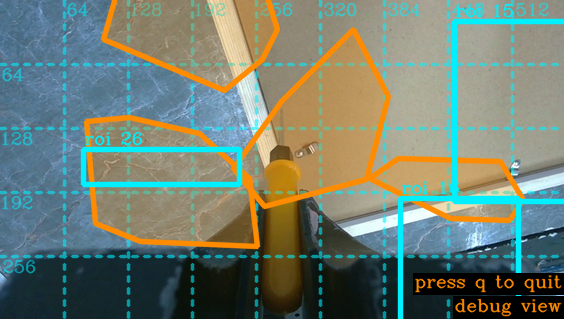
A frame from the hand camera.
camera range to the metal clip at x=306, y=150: 24.6 cm
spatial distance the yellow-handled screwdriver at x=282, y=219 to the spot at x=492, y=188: 25.8 cm
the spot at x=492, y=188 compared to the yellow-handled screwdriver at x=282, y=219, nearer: The yellow-handled screwdriver at x=282, y=219
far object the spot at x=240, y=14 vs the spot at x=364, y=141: The spot at x=364, y=141
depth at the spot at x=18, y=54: 20.8 cm
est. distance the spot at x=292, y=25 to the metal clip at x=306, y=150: 9.8 cm
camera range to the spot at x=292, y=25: 20.2 cm
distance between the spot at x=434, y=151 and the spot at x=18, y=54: 33.9 cm
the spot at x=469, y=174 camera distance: 27.0 cm
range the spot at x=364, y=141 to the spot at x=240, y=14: 13.9 cm
